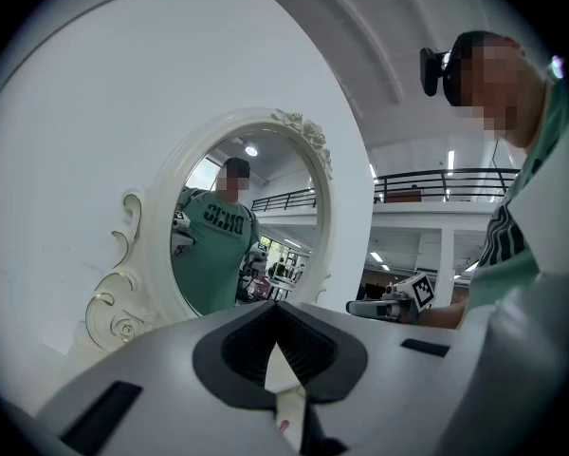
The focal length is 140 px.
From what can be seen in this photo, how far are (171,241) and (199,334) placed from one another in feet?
0.717

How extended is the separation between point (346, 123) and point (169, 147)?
2.990ft

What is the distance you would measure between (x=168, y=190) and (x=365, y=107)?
5045mm

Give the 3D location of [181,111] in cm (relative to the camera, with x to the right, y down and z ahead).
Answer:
(-19.5, -22.4, 19.2)

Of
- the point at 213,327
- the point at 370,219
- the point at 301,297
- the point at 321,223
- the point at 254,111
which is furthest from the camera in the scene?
the point at 370,219

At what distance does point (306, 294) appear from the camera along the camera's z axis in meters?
0.452

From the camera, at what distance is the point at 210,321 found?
0.069m

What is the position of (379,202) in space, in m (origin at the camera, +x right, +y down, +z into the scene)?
(2.242, -0.594, 3.007)

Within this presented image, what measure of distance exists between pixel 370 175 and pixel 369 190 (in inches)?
6.31

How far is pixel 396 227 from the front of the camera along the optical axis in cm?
240.1

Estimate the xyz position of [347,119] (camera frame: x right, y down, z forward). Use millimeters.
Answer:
(401, -686, 740)

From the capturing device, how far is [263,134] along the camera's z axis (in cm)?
34.3

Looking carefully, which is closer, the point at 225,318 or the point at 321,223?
the point at 225,318

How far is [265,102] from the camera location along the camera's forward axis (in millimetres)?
308

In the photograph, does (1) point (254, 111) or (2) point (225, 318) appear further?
(1) point (254, 111)

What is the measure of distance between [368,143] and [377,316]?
16.699 ft

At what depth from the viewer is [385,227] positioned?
261.0cm

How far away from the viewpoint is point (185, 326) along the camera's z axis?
0.059 meters

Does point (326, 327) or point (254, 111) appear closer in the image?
point (326, 327)

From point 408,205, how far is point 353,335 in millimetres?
3299

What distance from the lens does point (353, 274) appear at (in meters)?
0.791

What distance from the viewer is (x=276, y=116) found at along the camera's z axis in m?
0.322

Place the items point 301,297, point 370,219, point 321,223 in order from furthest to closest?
point 370,219 > point 321,223 > point 301,297
